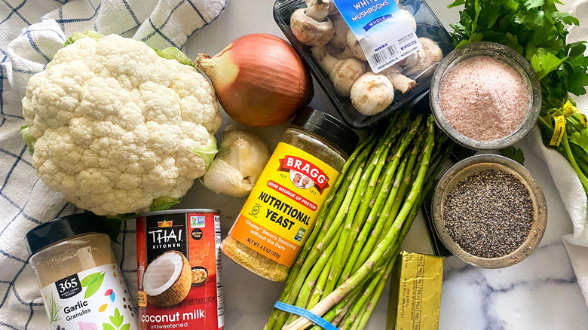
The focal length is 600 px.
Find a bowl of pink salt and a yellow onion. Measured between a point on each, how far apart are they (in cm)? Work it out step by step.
Bowl of pink salt: pixel (485, 96), depth ~ 49.9 cm
Yellow onion: pixel (258, 80), depth ~ 52.6 cm
Gap across the image ~ 19.3 cm
Depth gap = 52.6 - 49.9 = 2.7 cm
Distance = sqrt(gap across the image**2 + depth gap**2) = sqrt(19.3**2 + 2.7**2) = 19.5 cm
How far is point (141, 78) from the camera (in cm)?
50.8
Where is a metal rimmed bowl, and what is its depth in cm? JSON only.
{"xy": [477, 168], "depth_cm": 52.8}
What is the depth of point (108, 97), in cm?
48.9
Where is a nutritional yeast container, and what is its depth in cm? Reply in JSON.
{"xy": [290, 195], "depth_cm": 53.0}
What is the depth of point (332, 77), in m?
0.532
